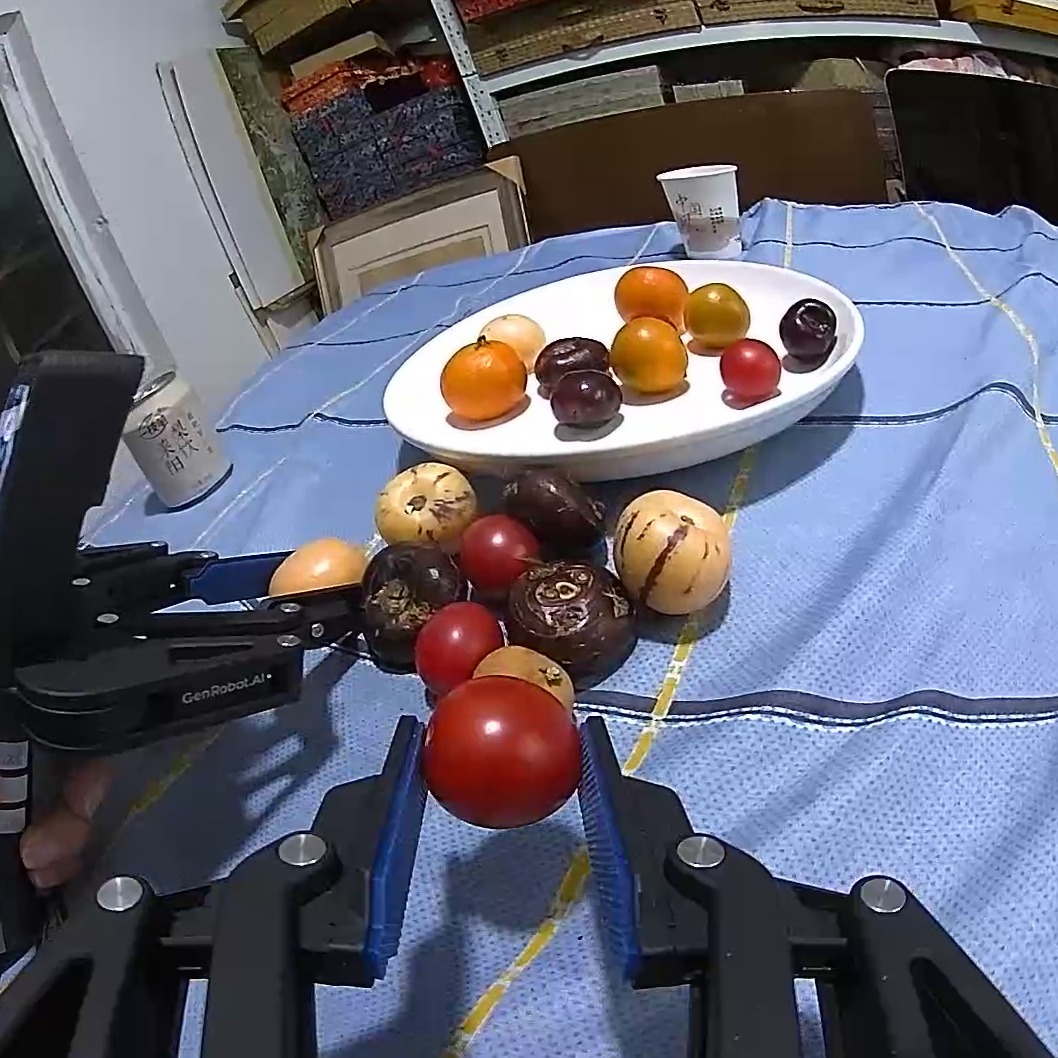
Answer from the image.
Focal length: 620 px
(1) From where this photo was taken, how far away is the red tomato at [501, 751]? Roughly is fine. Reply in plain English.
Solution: From where the picture was taken, the red tomato at [501, 751] is about 10 cm away.
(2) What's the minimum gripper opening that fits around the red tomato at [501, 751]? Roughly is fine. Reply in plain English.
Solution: The real-world width of the red tomato at [501, 751] is close to 3 cm.
